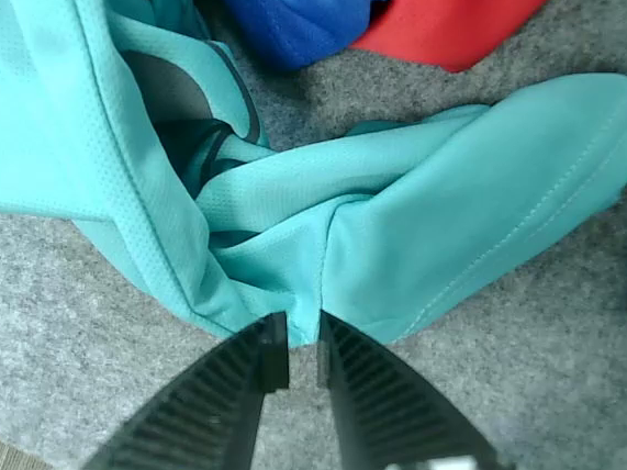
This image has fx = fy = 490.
point (21, 196) further than 2 inches from cam
yes
point (351, 288) further than 2.7 inches from cam
yes
point (111, 368) further than 3.9 inches from cam
yes
point (57, 125) further than 9 inches from cam
no
